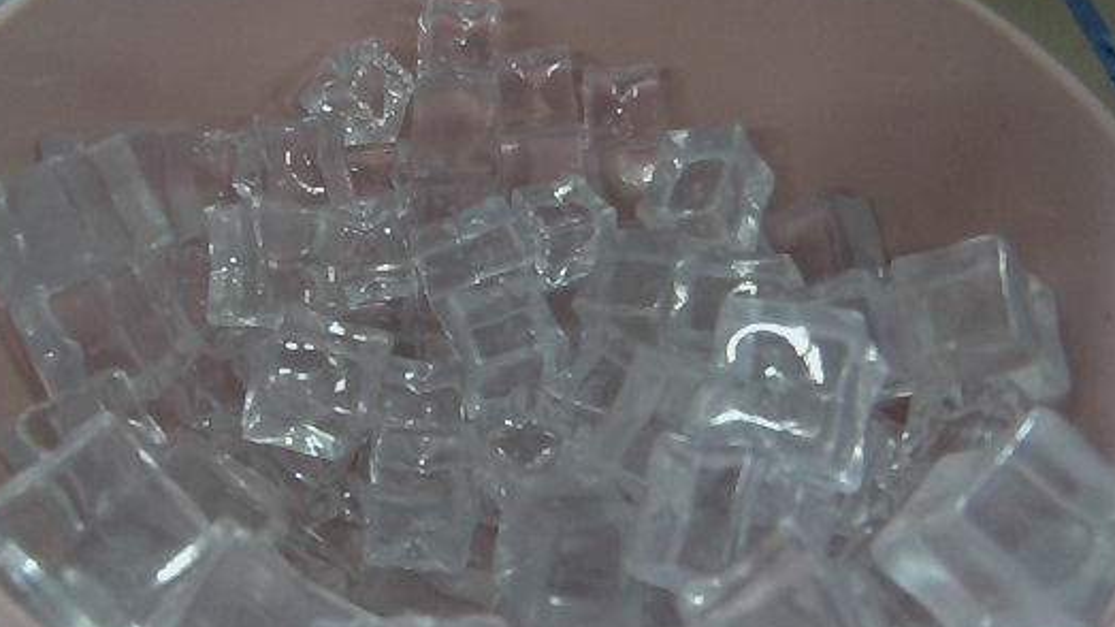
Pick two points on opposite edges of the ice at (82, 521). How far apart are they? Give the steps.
Actual size ≈ 2.5 cm
Edge pixels: (30, 467), (157, 599)
Size in pixels = √((157 - 30)² + (599 - 467)²) = 183 px
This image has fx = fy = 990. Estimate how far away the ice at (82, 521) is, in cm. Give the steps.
Depth = focal length × actual size / size in pixels = 990 × 2.5 / 183 = 13.5 cm
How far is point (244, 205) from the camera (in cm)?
19.7
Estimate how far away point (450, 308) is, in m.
0.195
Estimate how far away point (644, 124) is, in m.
0.233
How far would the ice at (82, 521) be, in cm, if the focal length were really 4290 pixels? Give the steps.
Depth = focal length × actual size / size in pixels = 4290 × 2.5 / 183 = 58.6 cm
